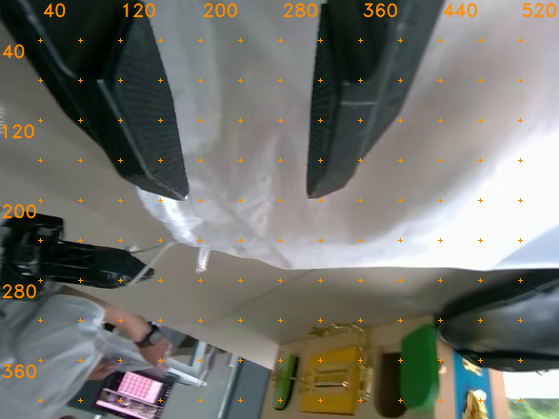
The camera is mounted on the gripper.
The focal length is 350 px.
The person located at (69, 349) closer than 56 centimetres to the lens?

No

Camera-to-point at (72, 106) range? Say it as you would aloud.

Six centimetres

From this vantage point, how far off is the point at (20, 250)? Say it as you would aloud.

Twenty-one centimetres

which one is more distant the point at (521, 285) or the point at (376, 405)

The point at (376, 405)

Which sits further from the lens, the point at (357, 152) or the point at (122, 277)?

The point at (122, 277)

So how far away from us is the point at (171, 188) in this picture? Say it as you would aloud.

Nine centimetres

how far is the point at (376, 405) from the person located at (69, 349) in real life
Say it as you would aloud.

Eighty-six centimetres

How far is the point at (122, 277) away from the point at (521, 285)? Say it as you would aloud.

Twenty-seven centimetres

